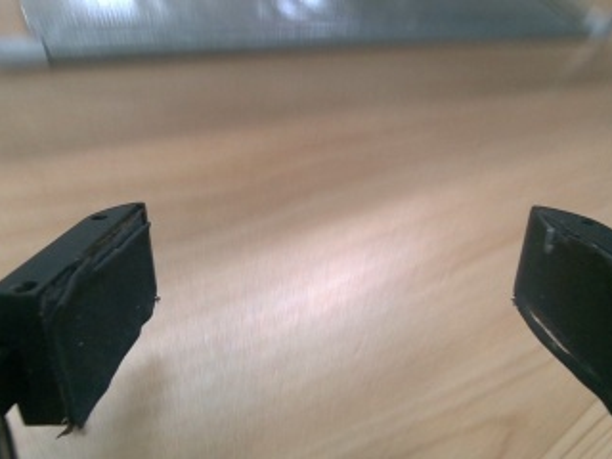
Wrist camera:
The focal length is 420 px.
The actual distance between pixel (62,178) and pixel (377,389) is close to five inches.
In camera coordinates, pixel (21,131) has a depth of six inches.
The depth of pixel (178,131) is seven inches.
The camera is separated from pixel (605,301) by three inches.
Pixel (530,379) is farther from the camera than pixel (67,381) by three inches.
